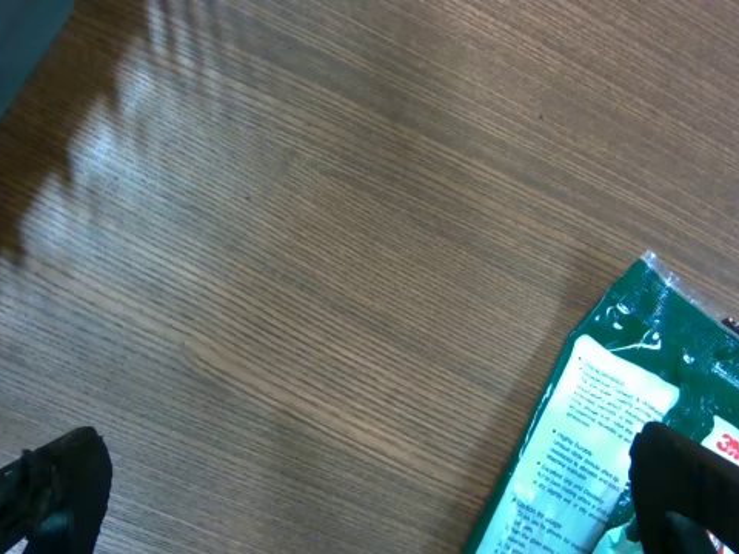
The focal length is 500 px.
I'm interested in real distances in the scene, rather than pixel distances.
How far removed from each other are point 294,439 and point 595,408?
0.133 meters

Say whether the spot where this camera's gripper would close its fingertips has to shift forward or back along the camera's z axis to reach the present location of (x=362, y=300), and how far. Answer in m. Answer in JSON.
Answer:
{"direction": "forward", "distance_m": 0.122}

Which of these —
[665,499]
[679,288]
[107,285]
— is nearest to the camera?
[665,499]

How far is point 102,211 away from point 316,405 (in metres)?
0.119

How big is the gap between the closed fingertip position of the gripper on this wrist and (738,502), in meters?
0.058

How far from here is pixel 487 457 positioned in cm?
22.1

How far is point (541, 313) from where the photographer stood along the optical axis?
229 mm

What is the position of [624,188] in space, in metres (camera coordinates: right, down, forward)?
(0.123, -0.043, 0.239)

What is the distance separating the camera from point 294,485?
0.208 meters

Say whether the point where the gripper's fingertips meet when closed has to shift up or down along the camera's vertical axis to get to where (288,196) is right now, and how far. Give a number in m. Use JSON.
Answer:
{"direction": "up", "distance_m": 0.069}

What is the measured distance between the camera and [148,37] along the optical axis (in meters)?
0.211

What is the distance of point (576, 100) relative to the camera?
23.8 cm

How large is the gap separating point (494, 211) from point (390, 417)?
104 mm

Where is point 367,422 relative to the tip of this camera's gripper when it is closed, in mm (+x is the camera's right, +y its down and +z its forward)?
(-1, 28, 119)

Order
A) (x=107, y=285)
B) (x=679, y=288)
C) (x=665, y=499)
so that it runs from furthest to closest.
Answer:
1. (x=679, y=288)
2. (x=107, y=285)
3. (x=665, y=499)

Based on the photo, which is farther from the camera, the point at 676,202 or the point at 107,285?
the point at 676,202

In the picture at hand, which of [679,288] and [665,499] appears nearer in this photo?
[665,499]

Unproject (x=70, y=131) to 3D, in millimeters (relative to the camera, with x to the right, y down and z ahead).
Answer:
(-123, -60, 204)

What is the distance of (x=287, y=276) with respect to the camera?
0.700 feet

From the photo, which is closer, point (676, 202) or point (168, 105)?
point (168, 105)

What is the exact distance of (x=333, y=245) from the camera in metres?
0.217

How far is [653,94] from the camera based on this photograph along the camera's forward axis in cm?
24.5

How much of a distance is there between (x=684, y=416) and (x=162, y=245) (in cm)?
24.1

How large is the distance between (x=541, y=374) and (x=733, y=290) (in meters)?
0.110

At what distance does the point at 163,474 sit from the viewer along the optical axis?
0.201 meters

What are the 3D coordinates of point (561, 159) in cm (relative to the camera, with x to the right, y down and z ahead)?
(9.0, -5.6, 23.5)

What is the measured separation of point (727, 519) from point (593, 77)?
0.733 ft
